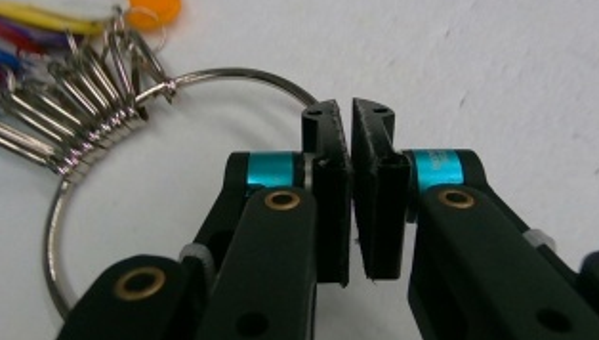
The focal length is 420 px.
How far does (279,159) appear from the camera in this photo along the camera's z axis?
0.298 feet

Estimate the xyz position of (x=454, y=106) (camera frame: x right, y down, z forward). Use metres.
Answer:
(0.054, -0.022, 0.141)

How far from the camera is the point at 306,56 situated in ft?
0.504

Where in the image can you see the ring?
(60, 216)

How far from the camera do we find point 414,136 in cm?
13.5

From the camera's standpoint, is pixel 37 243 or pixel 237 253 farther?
pixel 37 243

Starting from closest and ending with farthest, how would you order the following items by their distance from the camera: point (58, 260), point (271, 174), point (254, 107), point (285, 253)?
point (285, 253)
point (271, 174)
point (58, 260)
point (254, 107)

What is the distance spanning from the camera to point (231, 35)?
0.160 m

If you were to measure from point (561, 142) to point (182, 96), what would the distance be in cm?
12.9

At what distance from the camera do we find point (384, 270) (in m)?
0.089

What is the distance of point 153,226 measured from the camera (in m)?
0.123

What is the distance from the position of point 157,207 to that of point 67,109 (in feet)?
0.143

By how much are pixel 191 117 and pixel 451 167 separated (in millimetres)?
90

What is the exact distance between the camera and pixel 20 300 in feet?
0.372

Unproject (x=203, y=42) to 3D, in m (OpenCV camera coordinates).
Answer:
(-0.037, -0.049, 0.159)

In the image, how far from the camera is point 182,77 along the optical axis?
0.146 meters

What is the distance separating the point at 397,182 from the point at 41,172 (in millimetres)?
113

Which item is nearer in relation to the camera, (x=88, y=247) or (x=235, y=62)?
(x=88, y=247)
